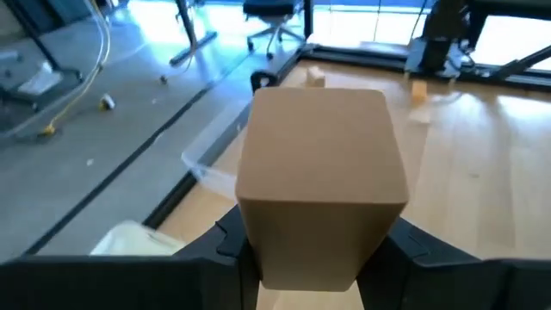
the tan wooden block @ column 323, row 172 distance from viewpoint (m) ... 0.052
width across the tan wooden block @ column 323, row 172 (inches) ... 1.2
